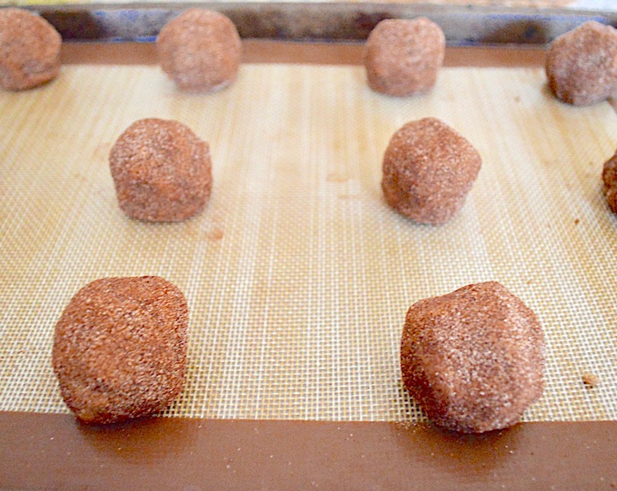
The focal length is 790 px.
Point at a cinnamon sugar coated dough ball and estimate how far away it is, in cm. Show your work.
Position in the image: (122, 349)
Edges: (84, 421), (159, 277)
Apparent span = √((159 - 84)² + (421 - 277)²) = 162 px
True span ≈ 3.9 cm
Depth = focal length × true span / apparent span = 790 × 3.9 / 162 = 19.0 cm
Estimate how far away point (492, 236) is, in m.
0.24
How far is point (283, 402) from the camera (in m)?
0.20
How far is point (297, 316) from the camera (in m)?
0.22
